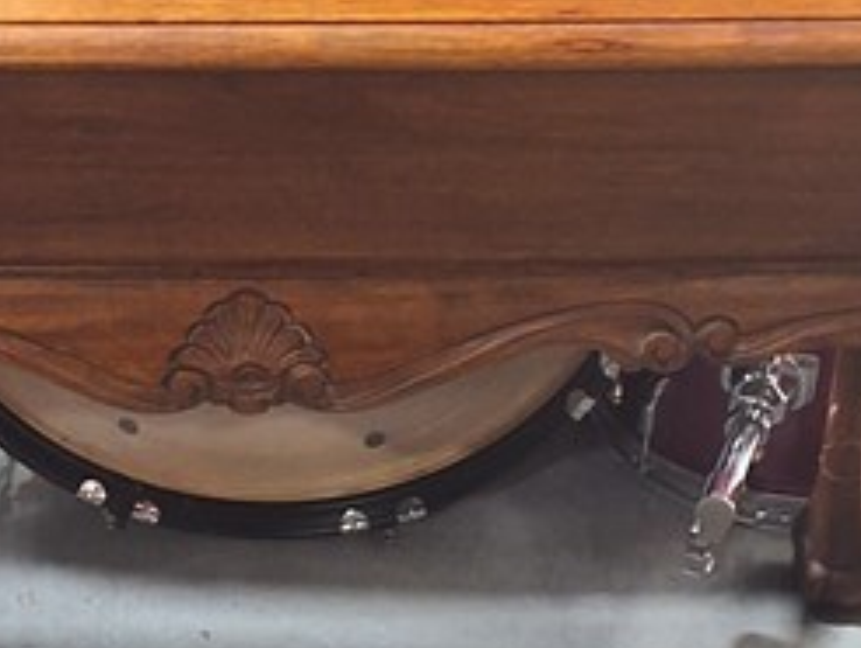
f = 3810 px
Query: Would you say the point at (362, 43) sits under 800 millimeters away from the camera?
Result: No
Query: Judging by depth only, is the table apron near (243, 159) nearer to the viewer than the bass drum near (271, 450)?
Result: Yes
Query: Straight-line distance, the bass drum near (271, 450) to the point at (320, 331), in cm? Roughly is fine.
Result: 57 centimeters
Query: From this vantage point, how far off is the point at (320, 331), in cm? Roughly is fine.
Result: 198 centimeters
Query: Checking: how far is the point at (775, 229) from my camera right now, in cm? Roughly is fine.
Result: 196 centimeters
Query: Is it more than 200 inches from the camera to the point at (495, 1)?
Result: No
